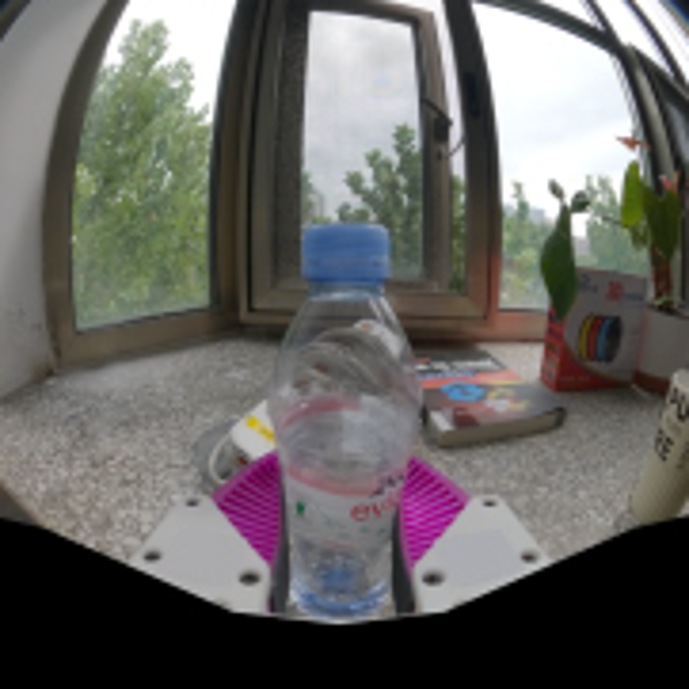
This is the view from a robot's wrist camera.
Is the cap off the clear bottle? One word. No
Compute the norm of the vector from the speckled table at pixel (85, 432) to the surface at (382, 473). 41.3 cm.
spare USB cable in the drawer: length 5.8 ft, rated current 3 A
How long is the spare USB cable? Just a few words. 5.8 ft long
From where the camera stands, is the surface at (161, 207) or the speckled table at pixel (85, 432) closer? The speckled table at pixel (85, 432).
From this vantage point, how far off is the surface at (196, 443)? 34.0 cm.
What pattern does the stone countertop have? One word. Speckled
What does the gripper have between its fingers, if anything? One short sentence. It's got a clear plastic bottle with a blue cap between its fingers.
